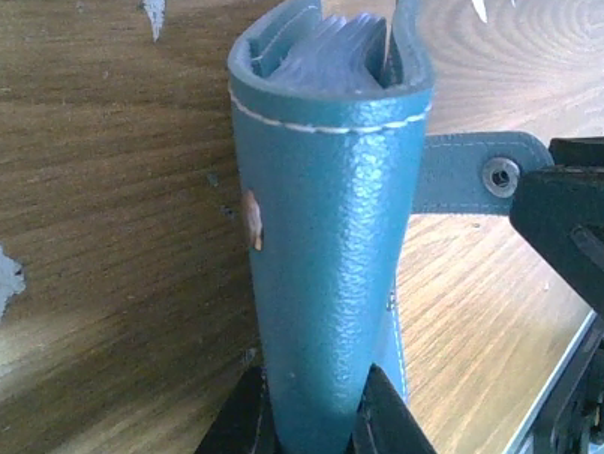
depth from camera for the holder near (330, 218)
Use millimetres.
56 mm

What depth would a depth sensor at the camera report for pixel (276, 51), in millimetres?
83 mm

Estimate the camera's range to pixel (426, 39). Use millimetres.
172 mm

